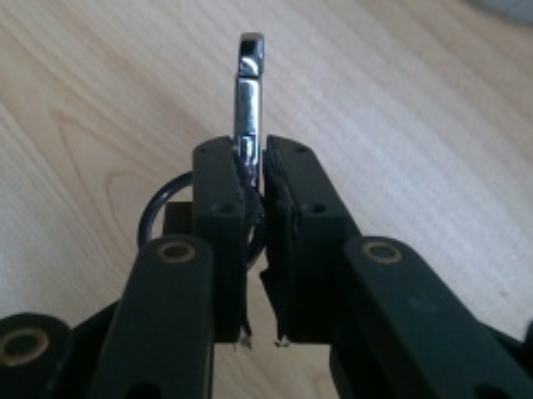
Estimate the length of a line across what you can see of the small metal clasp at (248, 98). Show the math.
Physical span: about 2.9 cm
Edges: (247, 174), (250, 33)
Apparent span = sqrt((250 - 247)^2 + (174 - 33)^2) = 141 px
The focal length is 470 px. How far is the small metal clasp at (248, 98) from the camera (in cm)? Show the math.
Depth = focal length * physical span / apparent span = 470 * 2.9 / 141 = 9.7 cm
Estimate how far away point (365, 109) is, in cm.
17.1
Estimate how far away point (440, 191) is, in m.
0.167
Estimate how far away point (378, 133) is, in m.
0.170
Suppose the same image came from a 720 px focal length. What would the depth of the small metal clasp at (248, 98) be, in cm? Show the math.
Depth = focal length * physical span / apparent span = 720 * 2.9 / 141 = 14.8 cm
